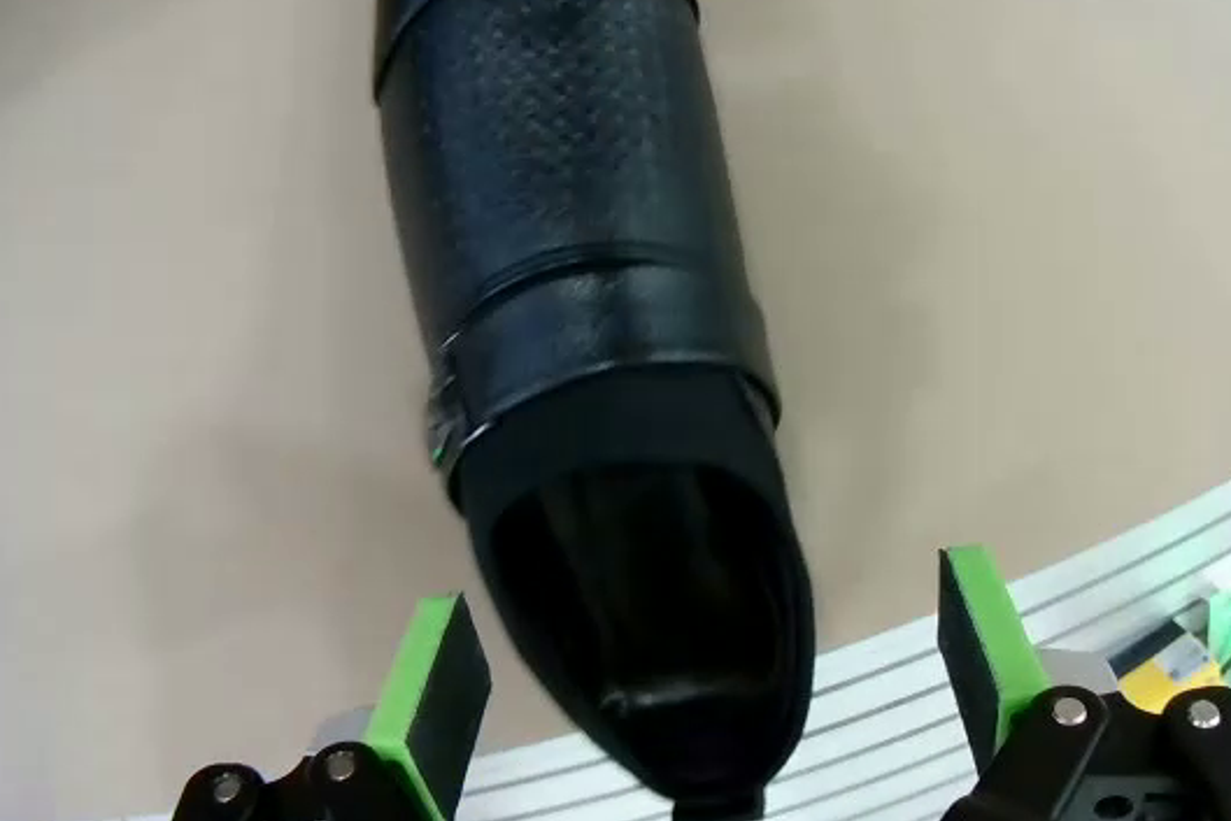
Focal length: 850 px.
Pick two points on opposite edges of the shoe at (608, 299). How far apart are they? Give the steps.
True span ≈ 7.1 cm
Edges: (422, 332), (745, 275)
Apparent span = √((745 - 422)² + (332 - 275)²) = 328 px
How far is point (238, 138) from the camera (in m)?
0.214
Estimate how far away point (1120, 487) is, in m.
0.286
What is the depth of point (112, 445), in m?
0.232
